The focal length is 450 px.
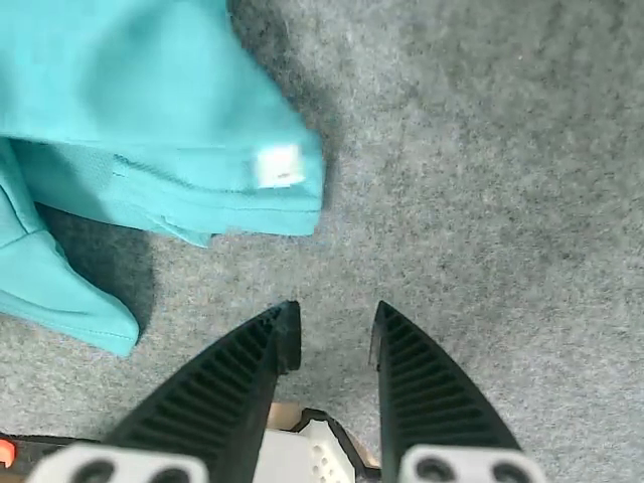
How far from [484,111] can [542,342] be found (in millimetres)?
129

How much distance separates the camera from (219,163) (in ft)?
0.554

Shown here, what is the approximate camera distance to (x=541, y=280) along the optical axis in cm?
22.3

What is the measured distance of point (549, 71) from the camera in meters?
0.178

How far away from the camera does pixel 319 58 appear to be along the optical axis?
17.8 centimetres

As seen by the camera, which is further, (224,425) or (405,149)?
(405,149)

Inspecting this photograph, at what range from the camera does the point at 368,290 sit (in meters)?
0.228

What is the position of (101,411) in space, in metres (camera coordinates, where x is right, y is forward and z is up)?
(-0.138, 0.273, -0.101)

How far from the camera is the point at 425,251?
0.216m

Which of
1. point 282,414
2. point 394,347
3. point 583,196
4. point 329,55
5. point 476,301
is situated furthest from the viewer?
point 282,414

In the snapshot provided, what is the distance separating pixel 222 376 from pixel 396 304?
5.65 inches

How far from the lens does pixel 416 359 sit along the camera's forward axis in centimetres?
10.5

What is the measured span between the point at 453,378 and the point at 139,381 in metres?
0.219

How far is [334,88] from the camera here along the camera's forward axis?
183 mm

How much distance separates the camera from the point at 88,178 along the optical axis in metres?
0.198

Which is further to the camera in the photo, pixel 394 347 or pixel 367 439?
pixel 367 439

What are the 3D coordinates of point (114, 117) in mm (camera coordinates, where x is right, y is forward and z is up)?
(-74, 156, 43)

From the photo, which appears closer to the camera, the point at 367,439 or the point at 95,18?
the point at 95,18

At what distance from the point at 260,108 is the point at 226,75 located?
1.5 cm

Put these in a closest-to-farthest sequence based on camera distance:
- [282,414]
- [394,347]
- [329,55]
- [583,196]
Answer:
[394,347]
[329,55]
[583,196]
[282,414]

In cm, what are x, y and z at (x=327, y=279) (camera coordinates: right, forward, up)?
(-0.2, 22.5, -1.9)

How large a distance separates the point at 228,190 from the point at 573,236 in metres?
0.157

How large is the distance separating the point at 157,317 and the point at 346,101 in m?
0.148
